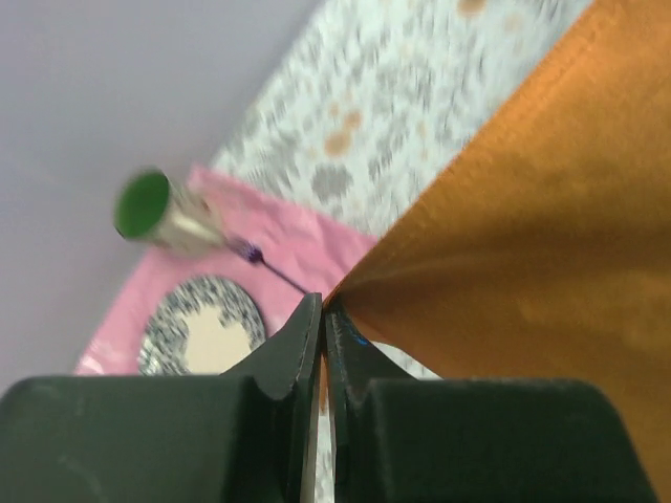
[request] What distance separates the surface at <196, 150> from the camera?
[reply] About 66.5 centimeters
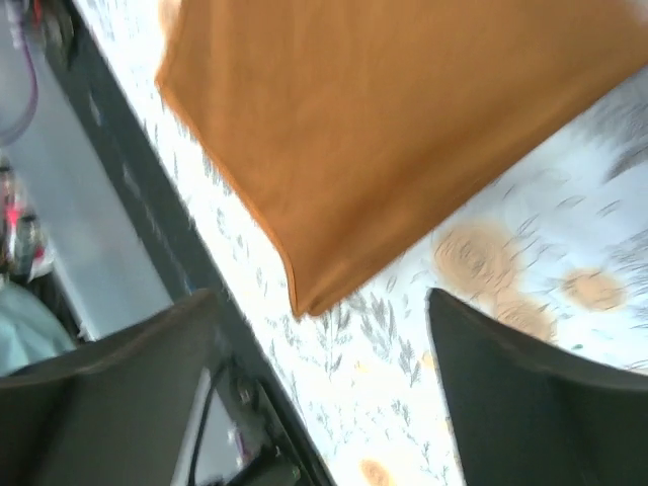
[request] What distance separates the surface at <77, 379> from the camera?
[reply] About 6.8 centimeters
